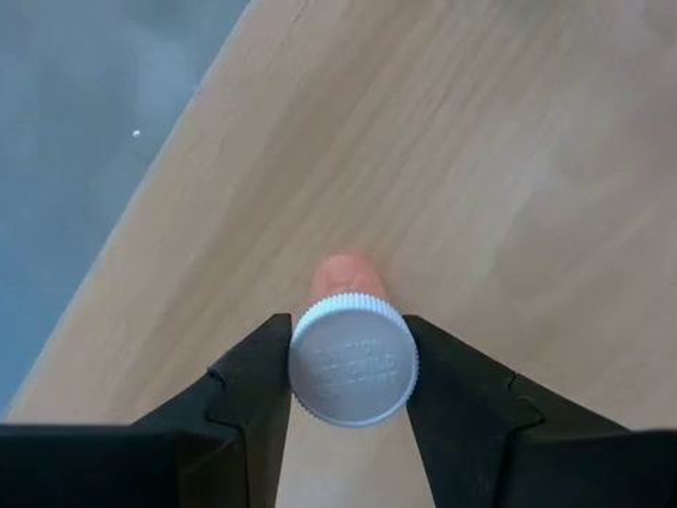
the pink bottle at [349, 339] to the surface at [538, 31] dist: 5 inches
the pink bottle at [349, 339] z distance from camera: 3 inches
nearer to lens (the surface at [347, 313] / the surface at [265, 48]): The surface at [347, 313]
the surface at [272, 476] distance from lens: 3 inches
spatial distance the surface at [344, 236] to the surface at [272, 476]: 3 inches
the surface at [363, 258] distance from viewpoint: 6 inches
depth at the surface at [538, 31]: 6 inches
